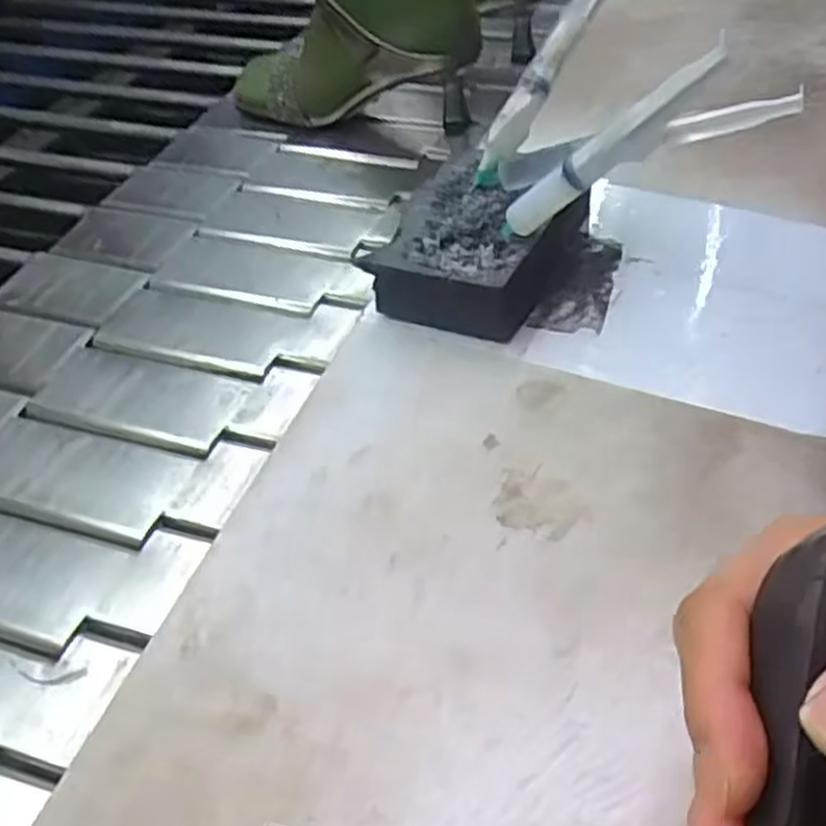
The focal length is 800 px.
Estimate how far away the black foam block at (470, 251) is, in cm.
43.3
